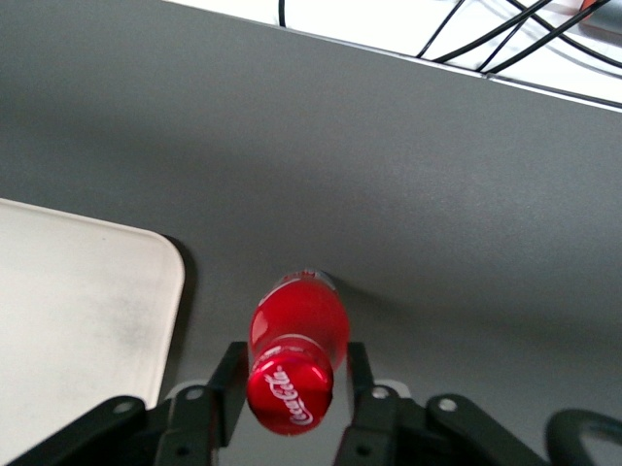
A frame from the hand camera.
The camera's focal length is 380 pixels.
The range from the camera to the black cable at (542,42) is 31 centimeters.
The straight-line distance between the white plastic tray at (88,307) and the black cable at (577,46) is 45 centimeters.
